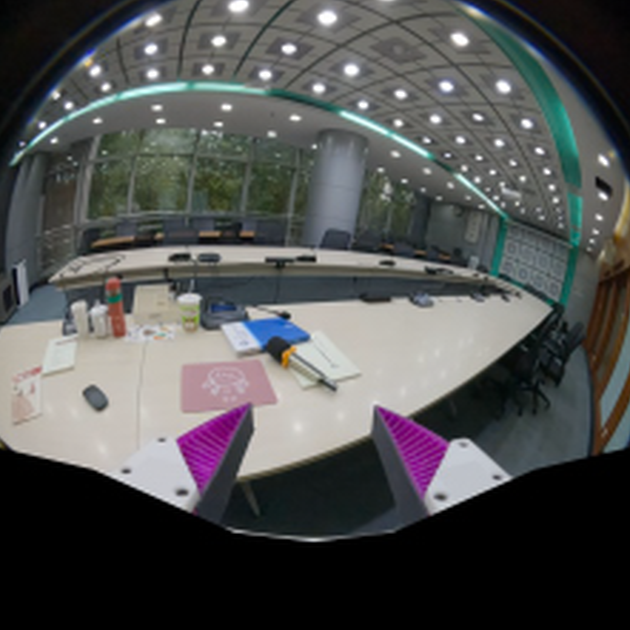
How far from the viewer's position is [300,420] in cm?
58.4

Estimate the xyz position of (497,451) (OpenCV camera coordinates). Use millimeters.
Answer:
(1419, 1061, 1290)

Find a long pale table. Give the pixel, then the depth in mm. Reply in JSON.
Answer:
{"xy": [423, 354], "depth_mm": 997}

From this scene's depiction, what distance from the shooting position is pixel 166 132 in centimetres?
341.7

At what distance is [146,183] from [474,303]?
236.46 inches

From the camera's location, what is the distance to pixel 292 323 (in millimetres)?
1031

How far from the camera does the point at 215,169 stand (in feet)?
14.88

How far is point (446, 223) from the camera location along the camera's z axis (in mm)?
8741

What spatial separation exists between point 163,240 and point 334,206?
9.814 feet

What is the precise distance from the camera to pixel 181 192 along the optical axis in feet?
14.25

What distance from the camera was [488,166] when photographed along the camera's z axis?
144.57 inches

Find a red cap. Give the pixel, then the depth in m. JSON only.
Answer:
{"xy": [112, 306], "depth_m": 0.685}

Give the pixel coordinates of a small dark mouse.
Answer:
[95,397]

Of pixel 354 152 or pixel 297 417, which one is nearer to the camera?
pixel 297 417

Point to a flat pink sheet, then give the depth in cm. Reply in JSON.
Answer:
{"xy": [226, 383], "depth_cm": 66.3}

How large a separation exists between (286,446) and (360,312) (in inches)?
37.84

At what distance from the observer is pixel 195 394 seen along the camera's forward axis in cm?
59.1

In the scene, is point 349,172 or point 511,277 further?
point 511,277

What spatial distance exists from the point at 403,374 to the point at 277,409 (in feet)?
1.54

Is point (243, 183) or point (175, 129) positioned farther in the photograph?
point (243, 183)

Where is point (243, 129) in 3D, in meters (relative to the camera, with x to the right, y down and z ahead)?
(-1.492, -3.896, 3.987)
